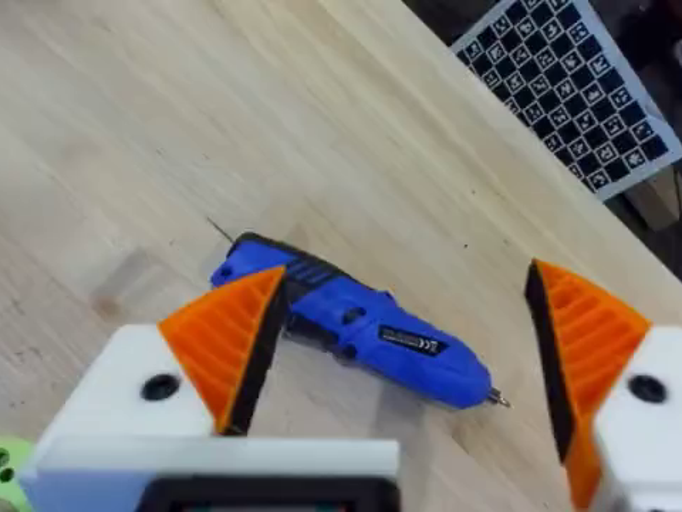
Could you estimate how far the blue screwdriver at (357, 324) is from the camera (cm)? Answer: I'd say 34.0 cm.
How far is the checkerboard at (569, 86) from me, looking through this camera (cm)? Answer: 135.5 cm or so.
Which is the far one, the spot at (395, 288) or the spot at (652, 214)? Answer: Farther: the spot at (652, 214)
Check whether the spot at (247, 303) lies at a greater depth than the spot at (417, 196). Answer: no
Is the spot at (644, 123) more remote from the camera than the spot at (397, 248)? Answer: yes
